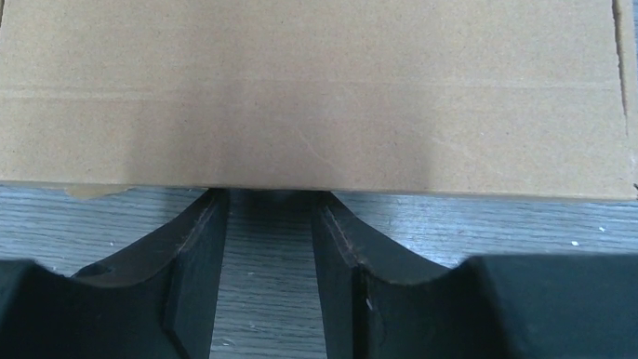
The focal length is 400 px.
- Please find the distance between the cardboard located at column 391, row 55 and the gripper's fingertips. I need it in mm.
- 66mm in a straight line.
